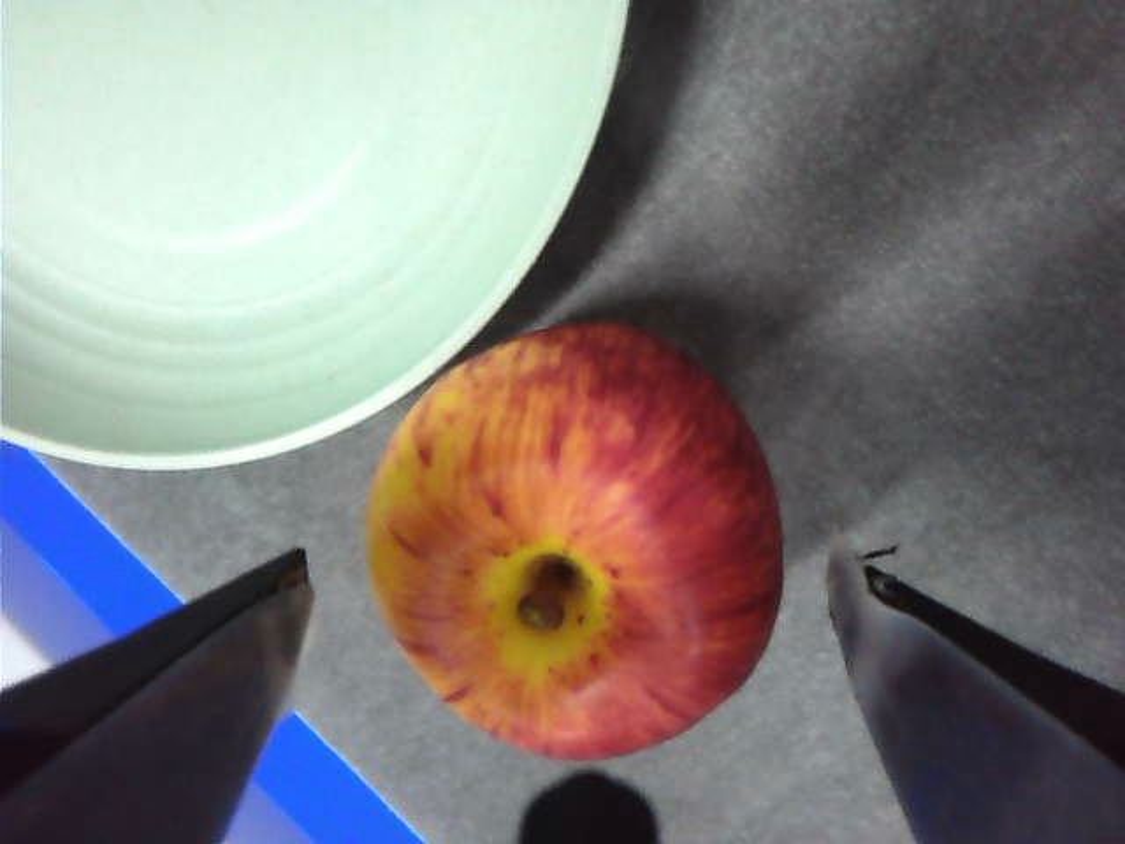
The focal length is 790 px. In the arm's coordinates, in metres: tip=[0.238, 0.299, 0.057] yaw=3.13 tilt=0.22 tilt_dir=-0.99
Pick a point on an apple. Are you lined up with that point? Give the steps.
Apple: pixel (575, 535)
Going straight down, the gripper lands at: (575, 572)
Error right in the picture ≈ 0.002 m
Error up in the picture ≈ 0.013 m
Picture right, in the arm's axes = (cos(yaw), sin(yaw)) = (cos(3.13), sin(3.13)) = (-1.000, 0.012)
Picture up, in the arm's axes = (-sin(yaw), cos(yaw)) = (-0.012, -1.000)
Move = error right × picture right + error up × picture up = 0.002 × (-1.000, 0.012) + 0.013 × (-0.012, -1.000) = (-0.002, -0.013) m
Target = tip + move = (0.238, 0.299) + (-0.002, -0.013) = (0.236, 0.286) m
Distance to move = √((-0.002)² + (-0.013)²) = 0.013 m
Lined up (within 0.02 m)? 0.013 < 0.02, so yes
